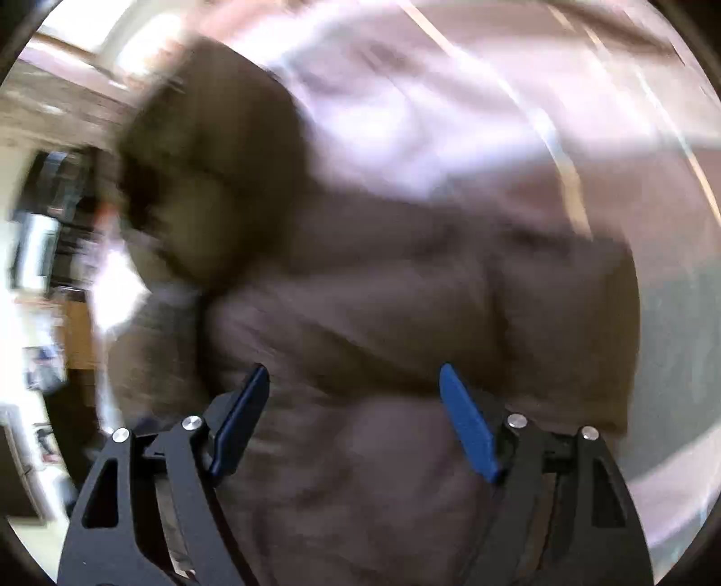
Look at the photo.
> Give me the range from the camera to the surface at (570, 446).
60 millimetres.
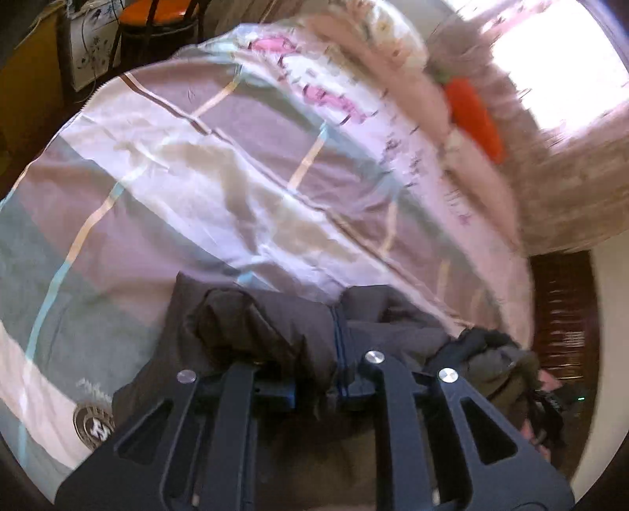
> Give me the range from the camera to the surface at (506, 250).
803 millimetres.
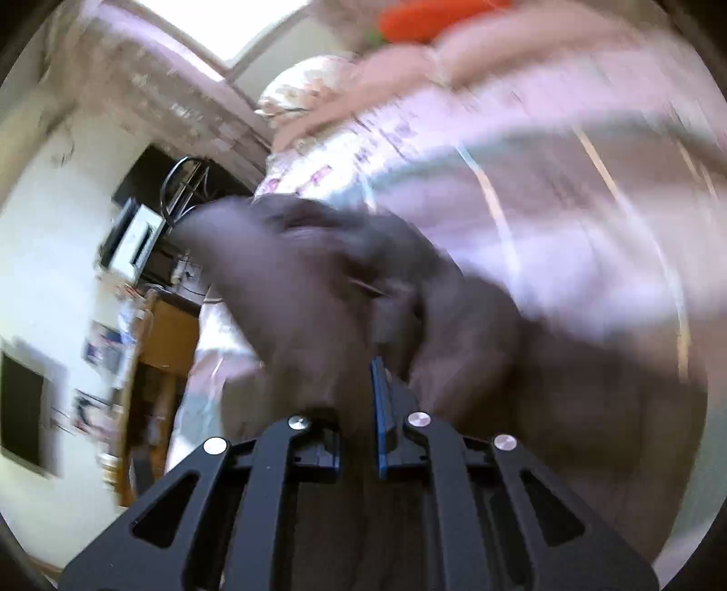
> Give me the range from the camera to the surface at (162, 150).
1289 millimetres.
